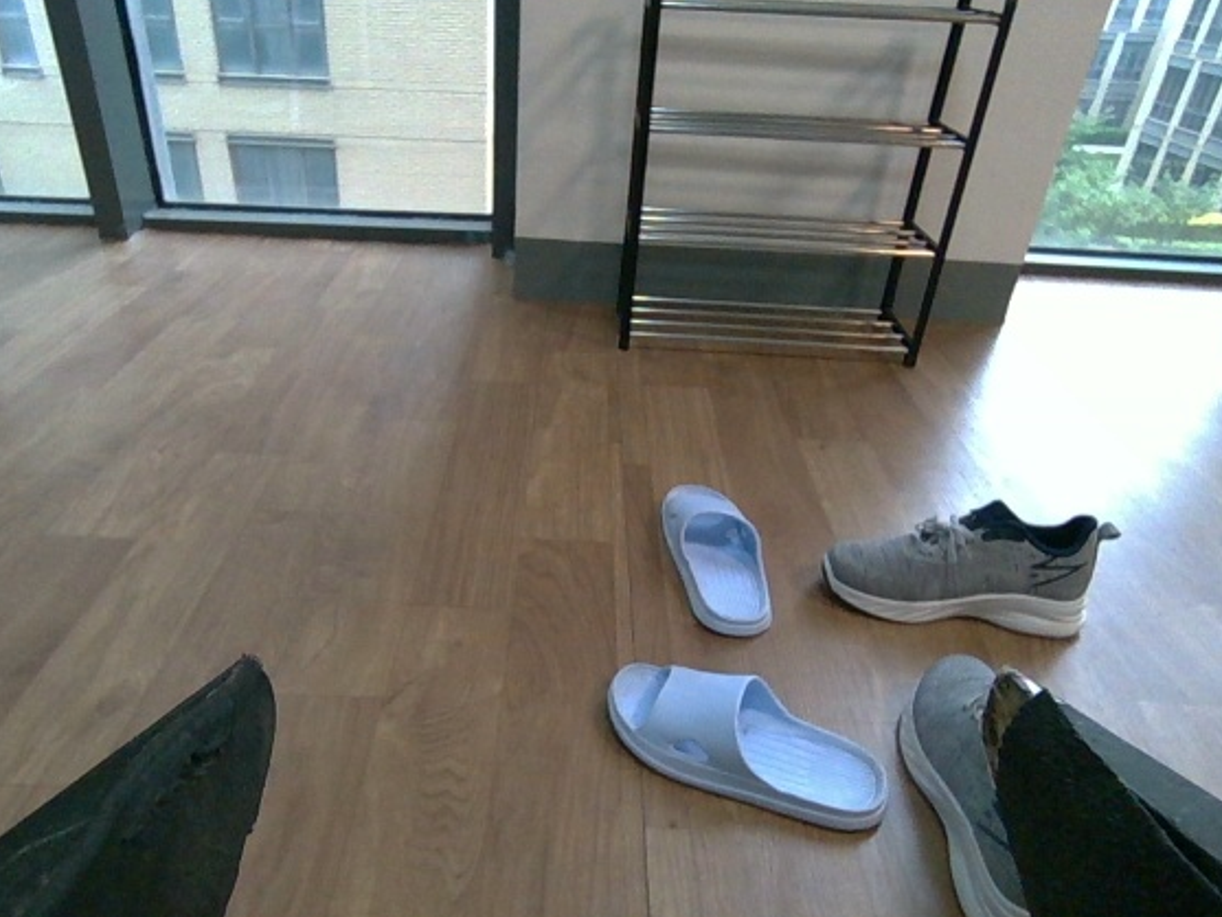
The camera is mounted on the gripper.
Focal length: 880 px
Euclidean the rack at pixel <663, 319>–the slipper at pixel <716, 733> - 1.078 metres
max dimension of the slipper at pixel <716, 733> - 0.229 metres
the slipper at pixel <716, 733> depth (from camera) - 0.683 metres
